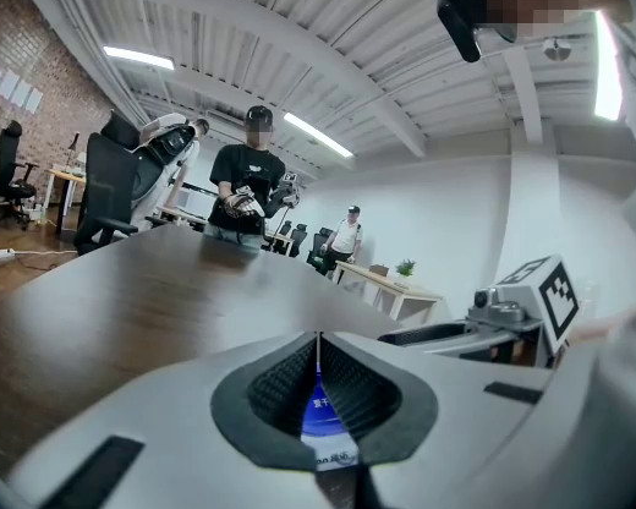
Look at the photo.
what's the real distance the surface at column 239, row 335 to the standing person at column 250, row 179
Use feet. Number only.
3.0
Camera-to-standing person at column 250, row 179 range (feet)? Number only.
3.1
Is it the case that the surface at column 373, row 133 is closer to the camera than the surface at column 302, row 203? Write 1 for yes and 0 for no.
1
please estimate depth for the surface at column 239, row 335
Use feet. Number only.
0.8
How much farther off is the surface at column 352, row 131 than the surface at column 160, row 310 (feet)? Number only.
8.7
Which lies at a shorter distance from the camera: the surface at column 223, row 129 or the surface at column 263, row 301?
surface at column 263, row 301
